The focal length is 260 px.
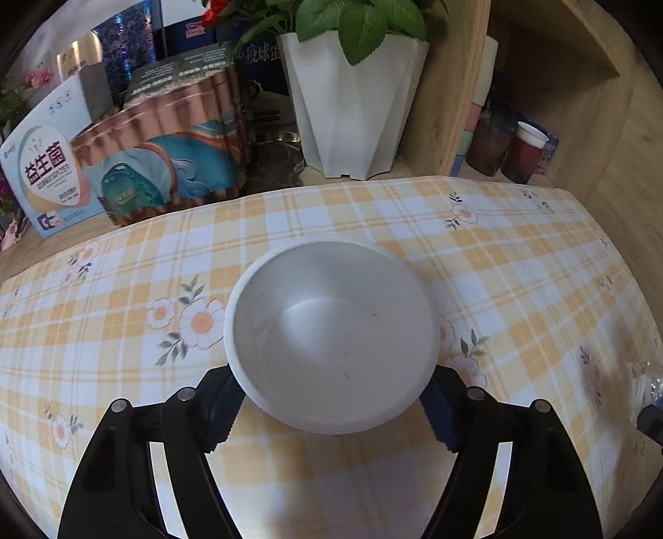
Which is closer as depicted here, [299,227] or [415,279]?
[415,279]

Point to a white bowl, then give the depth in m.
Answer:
(332,336), 0.110 m

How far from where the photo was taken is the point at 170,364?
0.137 meters

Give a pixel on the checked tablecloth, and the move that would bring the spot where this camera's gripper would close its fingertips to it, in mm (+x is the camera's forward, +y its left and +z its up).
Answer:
(497,270), offset (65, -152, 40)

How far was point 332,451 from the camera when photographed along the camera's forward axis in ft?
0.373

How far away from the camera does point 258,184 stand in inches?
11.56

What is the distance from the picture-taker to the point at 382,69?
0.178 metres

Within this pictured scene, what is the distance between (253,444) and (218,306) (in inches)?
3.73

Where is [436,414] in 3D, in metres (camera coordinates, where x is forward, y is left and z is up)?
(0.076, -0.039, -0.050)

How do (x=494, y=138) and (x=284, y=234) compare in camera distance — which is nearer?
(x=284, y=234)

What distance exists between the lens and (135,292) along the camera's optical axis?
167 mm

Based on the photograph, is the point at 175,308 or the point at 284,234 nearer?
the point at 175,308

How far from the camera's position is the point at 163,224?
215mm

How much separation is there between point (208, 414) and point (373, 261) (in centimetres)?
9.3

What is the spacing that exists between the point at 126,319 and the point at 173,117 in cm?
18.1

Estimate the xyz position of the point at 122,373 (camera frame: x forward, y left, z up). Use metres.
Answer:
(0.126, 0.147, -0.069)

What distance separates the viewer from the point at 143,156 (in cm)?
18.6

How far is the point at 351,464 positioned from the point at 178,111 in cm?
29.6

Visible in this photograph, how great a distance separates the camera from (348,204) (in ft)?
0.775
